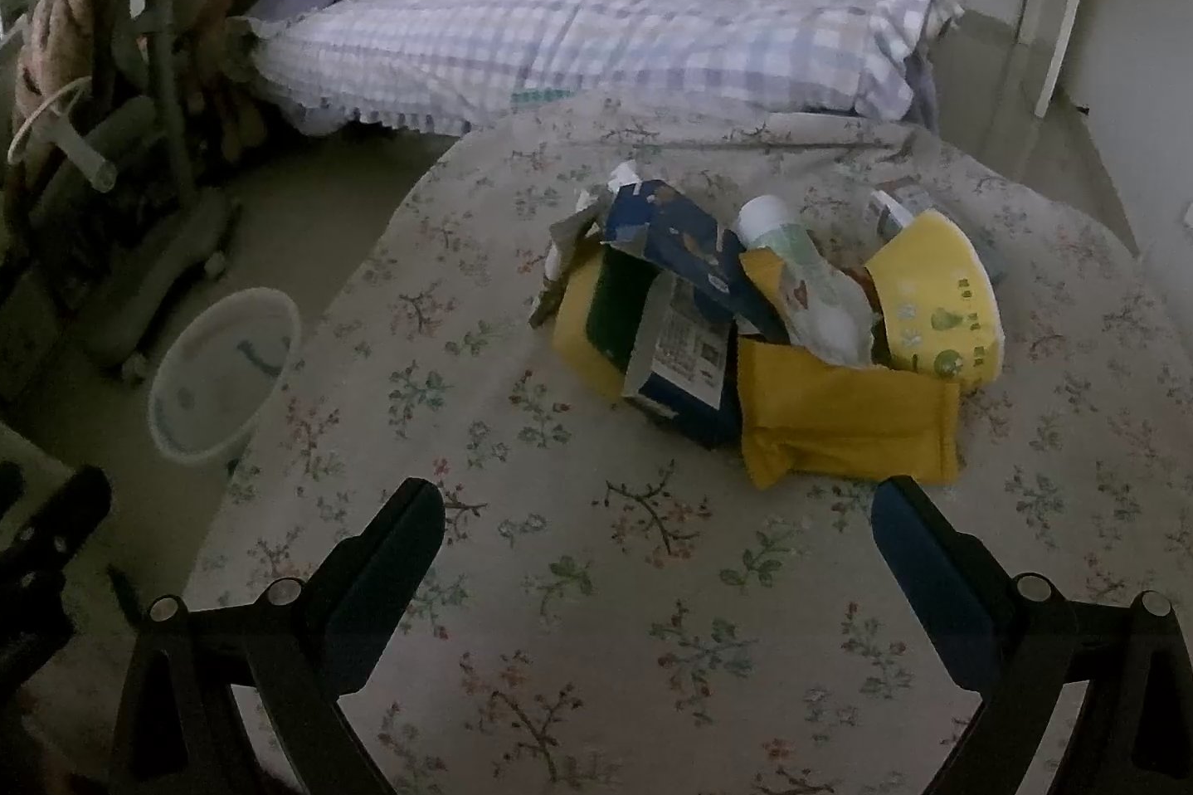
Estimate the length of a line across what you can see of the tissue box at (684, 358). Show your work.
Actual size ≈ 5.3 cm
Edges: (634, 344), (735, 372)
Size in the image = sqrt((735 - 634)^2 + (372 - 344)^2) = 105 px
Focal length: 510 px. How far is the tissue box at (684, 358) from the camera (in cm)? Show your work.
Distance = focal length * actual size / size in the image = 510 * 5.3 / 105 = 25.7 cm
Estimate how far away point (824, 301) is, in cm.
25.5
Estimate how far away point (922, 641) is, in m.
0.186
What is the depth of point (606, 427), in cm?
26.9
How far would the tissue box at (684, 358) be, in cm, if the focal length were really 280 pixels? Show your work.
Distance = focal length * actual size / size in the image = 280 * 5.3 / 105 = 14.1 cm
